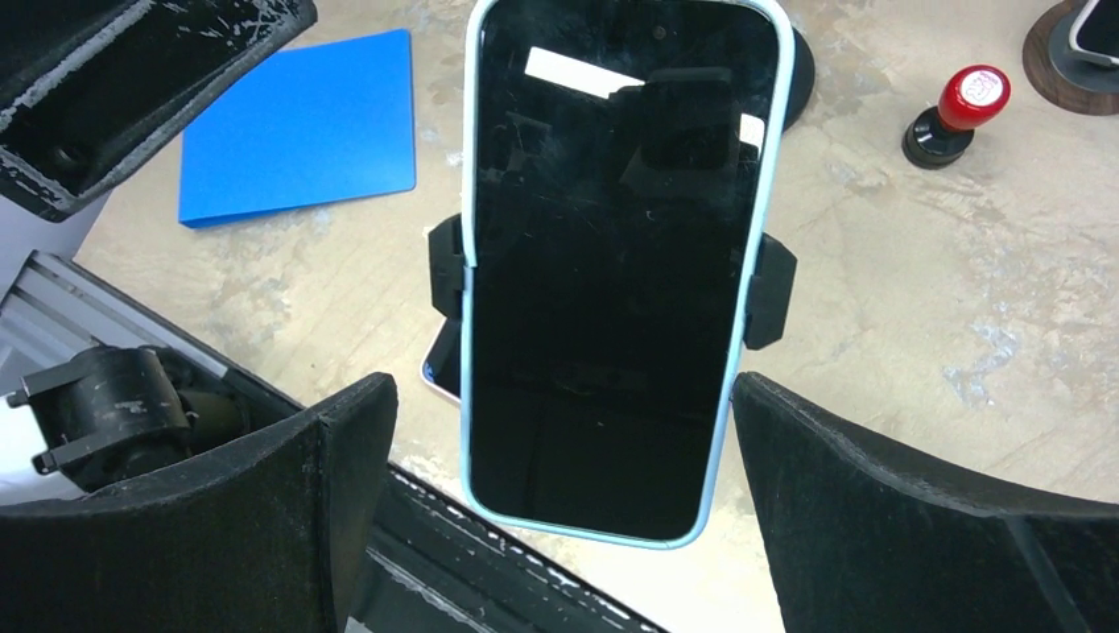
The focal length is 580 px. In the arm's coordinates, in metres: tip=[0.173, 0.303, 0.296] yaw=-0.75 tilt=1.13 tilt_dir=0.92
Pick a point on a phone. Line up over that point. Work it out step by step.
Phone: pixel (627, 91)
Going straight down, the gripper lands at: (571, 388)
Error right in the image ≈ 0.021 m
Error up in the image ≈ 0.066 m
Image right, in the arm's axes = (cos(yaw), sin(yaw)) = (cos(-0.75), sin(-0.75)) = (0.732, -0.682)
Image up, in the arm's axes = (-sin(yaw), cos(yaw)) = (0.682, 0.732)
Move = error right · image right + error up · image up = 0.021 · (0.732, -0.682) + 0.066 · (0.682, 0.732) = (0.060, 0.034) m
Target = tip + move = (0.173, 0.303) + (0.060, 0.034) = (0.233, 0.337) m
Distance to move = √(0.060² + 0.034²) = 0.069 m
Lined up before moving (within 0.02 m)? 0.069 ≥ 0.02, so no
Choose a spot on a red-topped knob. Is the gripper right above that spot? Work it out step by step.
Red-topped knob: pixel (977, 91)
Going straight down, the gripper lands at: (571, 388)
Error right in the image ≈ 0.213 m
Error up in the image ≈ 0.198 m
Image right, in the arm's axes = (cos(yaw), sin(yaw)) = (cos(-0.75), sin(-0.75)) = (0.732, -0.682)
Image up, in the arm's axes = (-sin(yaw), cos(yaw)) = (0.682, 0.732)
Move = error right · image right + error up · image up = 0.213 · (0.732, -0.682) + 0.198 · (0.682, 0.732) = (0.291, 0.000) m
Target = tip + move = (0.173, 0.303) + (0.291, 0.000) = (0.464, 0.303) m
Distance to move = √(0.291² + 0.000²) = 0.291 m
Lined up (within 0.02 m)? 0.291 ≥ 0.02, so no
